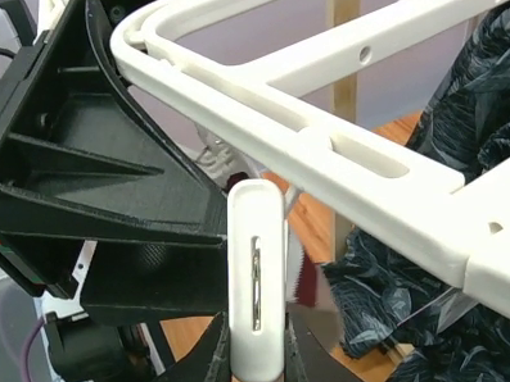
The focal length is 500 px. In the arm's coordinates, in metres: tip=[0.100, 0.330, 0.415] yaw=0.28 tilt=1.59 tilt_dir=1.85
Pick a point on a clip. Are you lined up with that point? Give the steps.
Clip: pixel (255, 278)
Going straight down, the gripper lands at: (259, 331)
Gap right in the picture ≈ 0.003 m
Gap up in the picture ≈ -0.003 m
Picture right, in the arm's axes = (cos(yaw), sin(yaw)) = (cos(0.28), sin(0.28)) = (0.961, 0.276)
Picture up, in the arm's axes = (-sin(yaw), cos(yaw)) = (-0.276, 0.961)
Move = gap right × picture right + gap up × picture up = 0.003 × (0.961, 0.276) + (-0.003) × (-0.276, 0.961) = (0.004, -0.002) m
Goal = tip + move = (0.100, 0.330) + (0.004, -0.002) = (0.104, 0.328) m
Distance to move = √(0.004² + (-0.002)²) = 0.004 m
Lined up (within 0.02 m)? 0.004 < 0.02, so yes
